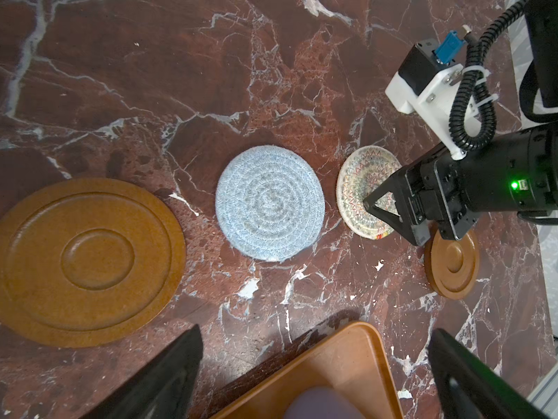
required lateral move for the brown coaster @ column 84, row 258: Left.
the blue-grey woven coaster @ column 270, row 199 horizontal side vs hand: Left.
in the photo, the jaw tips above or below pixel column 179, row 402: Above.
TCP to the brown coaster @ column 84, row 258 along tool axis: 7 centimeters.
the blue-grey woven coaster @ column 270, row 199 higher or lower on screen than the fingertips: Higher.
